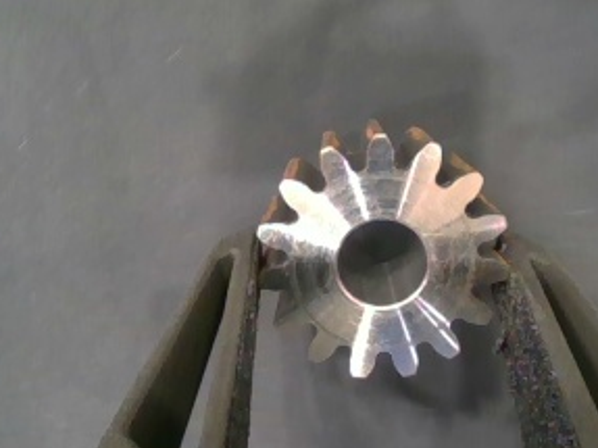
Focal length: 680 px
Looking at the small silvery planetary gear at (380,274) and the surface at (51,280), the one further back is the surface at (51,280).
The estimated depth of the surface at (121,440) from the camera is 75 mm.
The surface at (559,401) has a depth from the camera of 85 mm.
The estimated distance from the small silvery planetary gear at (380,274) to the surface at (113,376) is 78 mm.
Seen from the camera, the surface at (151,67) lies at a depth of 152 mm.
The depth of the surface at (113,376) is 166 mm.
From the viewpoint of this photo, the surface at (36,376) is 167 mm away.
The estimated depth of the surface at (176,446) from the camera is 88 mm.
